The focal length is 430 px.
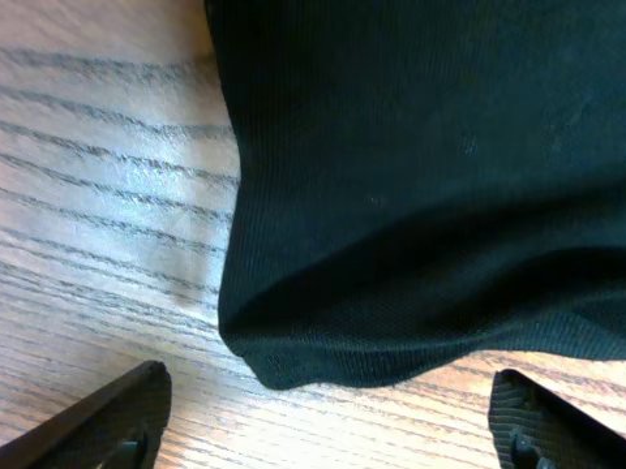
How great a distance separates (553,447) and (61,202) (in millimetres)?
106

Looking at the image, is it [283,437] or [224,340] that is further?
[283,437]

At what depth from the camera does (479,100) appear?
0.253ft

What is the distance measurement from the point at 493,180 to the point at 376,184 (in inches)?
0.95

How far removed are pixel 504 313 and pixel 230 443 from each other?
9.8 cm

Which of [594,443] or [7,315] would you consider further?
[7,315]

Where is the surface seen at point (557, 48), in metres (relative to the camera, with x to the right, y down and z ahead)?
(0.043, -0.033, 0.072)

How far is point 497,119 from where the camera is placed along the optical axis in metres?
0.08

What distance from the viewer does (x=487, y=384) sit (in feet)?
0.41

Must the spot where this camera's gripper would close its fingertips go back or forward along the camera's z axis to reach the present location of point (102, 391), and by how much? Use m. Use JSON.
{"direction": "back", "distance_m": 0.018}

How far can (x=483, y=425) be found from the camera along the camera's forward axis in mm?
134

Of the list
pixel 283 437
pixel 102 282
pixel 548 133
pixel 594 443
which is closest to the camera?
pixel 594 443

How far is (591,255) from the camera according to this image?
0.297 feet

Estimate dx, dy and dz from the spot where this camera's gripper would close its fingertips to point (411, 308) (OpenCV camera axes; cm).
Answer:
(1.8, -1.8, -0.2)

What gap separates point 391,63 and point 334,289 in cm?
4.9

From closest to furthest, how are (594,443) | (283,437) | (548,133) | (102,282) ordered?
(594,443) < (548,133) < (102,282) < (283,437)

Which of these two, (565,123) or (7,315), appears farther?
(7,315)

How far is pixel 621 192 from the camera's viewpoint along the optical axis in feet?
0.28

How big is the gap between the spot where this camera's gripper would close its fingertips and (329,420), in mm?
45

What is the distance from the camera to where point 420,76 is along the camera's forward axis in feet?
0.25

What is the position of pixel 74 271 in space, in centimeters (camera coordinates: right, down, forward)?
(-5.7, 0.9, 10.3)

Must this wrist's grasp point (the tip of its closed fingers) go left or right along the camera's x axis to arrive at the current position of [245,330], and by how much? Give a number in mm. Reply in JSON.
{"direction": "left", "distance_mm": 19}

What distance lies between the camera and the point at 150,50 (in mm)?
77

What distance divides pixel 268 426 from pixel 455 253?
85mm

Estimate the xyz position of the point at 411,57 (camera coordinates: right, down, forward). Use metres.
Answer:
(0.017, -0.031, 0.073)

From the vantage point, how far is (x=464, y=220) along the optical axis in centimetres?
8.9

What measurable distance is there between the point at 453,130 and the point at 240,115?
0.04 meters
